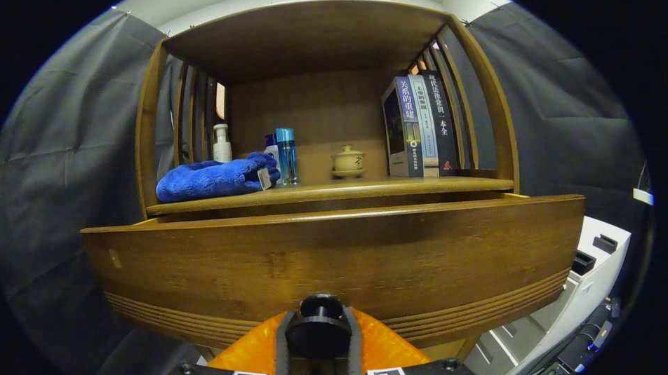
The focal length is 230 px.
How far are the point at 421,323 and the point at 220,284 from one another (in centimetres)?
15.0

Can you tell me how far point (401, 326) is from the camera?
5.20 inches

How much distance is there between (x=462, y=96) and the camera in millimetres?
360

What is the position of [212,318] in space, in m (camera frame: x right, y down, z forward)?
(-0.096, 0.115, 0.133)

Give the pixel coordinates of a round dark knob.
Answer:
[319, 326]

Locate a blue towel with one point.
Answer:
[215, 178]

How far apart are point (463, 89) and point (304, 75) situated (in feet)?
1.46

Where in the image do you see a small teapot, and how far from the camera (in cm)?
(347,161), 51.9 cm

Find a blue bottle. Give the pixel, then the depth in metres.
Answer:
(285, 155), 0.509 metres

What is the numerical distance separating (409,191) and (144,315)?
32.8 cm

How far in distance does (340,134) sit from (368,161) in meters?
0.11

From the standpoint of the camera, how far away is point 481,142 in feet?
1.24

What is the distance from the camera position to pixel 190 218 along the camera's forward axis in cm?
28.9

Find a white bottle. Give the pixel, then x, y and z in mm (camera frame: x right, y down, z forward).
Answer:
[222,144], at (-260, -128, 497)

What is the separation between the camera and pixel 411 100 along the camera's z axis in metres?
0.42

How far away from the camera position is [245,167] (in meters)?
0.30

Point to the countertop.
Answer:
(424, 186)

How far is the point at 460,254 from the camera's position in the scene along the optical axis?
0.13m

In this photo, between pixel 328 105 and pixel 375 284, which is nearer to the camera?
pixel 375 284

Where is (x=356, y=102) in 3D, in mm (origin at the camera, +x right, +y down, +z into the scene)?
(67, -277, 609)

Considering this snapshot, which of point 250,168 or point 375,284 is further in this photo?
point 250,168

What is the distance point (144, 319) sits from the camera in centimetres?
12.9

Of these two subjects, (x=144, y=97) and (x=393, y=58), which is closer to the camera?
(x=144, y=97)
